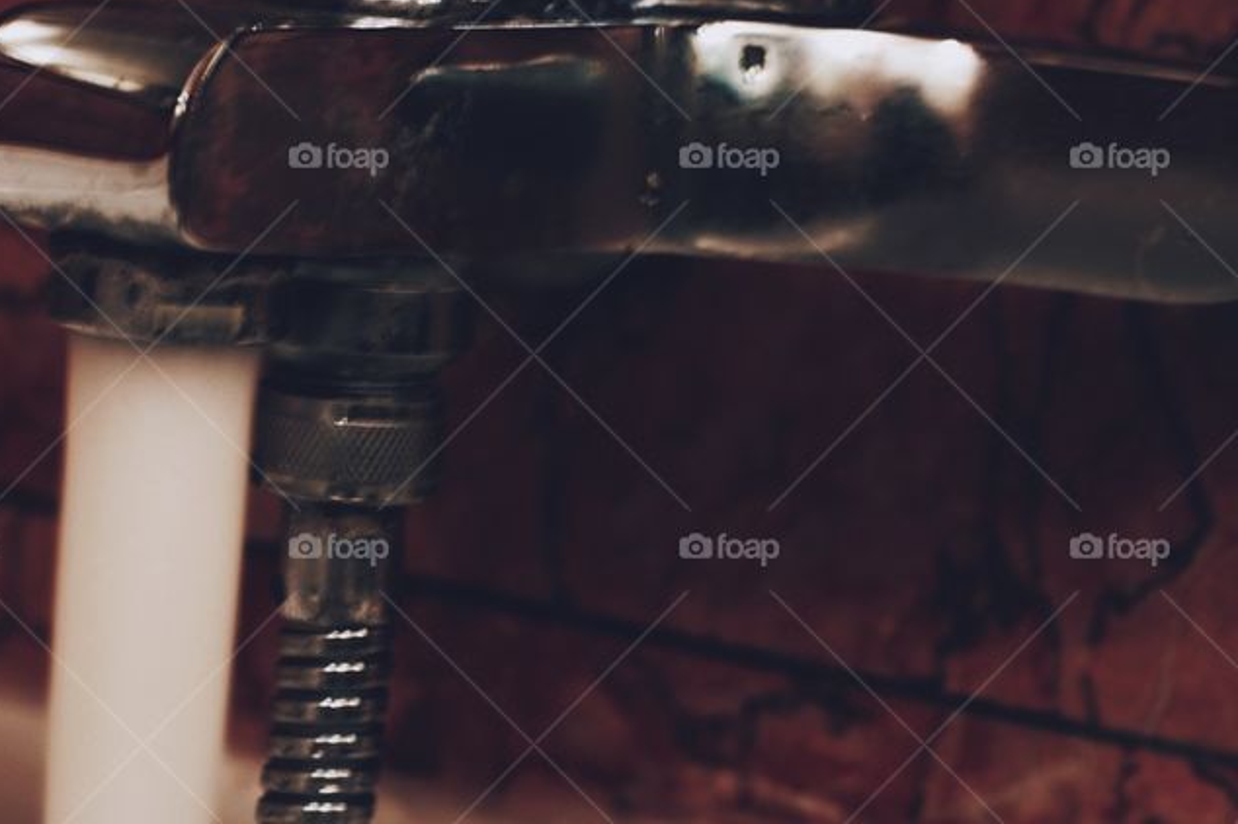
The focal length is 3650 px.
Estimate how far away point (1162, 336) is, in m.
0.529
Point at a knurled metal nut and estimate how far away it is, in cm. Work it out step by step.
Pixel: (346, 448)
Edges: (256, 436), (434, 457)
Size in the image = sqrt((434 - 256)^2 + (457 - 436)^2) = 179 px
Physical size ≈ 2.4 cm
Distance = focal length * physical size / size in the image = 3650 * 2.4 / 179 = 48.9 cm
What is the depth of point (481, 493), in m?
0.580
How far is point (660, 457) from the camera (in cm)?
56.5
